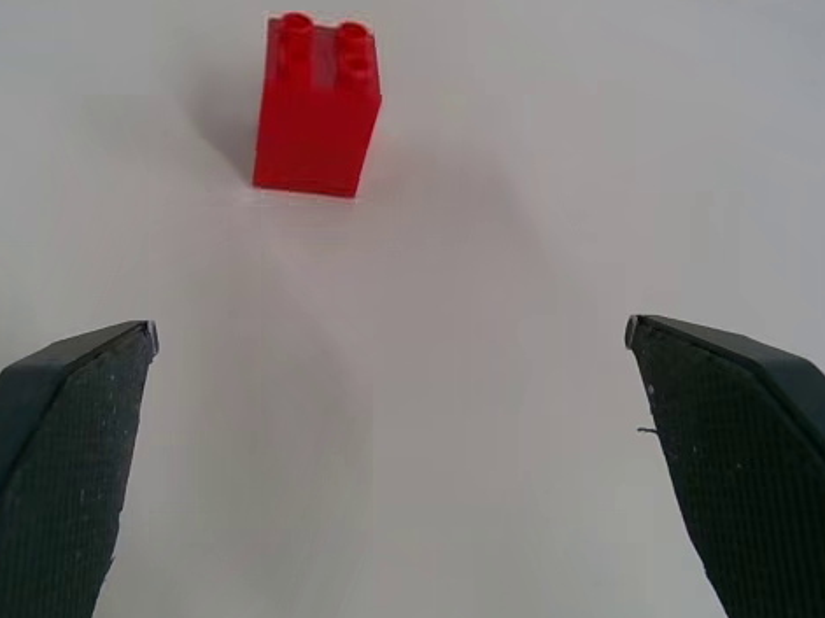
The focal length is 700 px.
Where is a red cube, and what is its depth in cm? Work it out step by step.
Location: (317, 105)
Edges: (312, 193), (327, 25)
Size in the image = sqrt((327 - 312)^2 + (193 - 25)^2) = 169 px
Physical size: about 4.8 cm
Distance = focal length * physical size / size in the image = 700 * 4.8 / 169 = 19.9 cm
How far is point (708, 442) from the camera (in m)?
0.082
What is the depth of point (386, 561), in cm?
13.5
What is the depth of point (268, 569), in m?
0.130
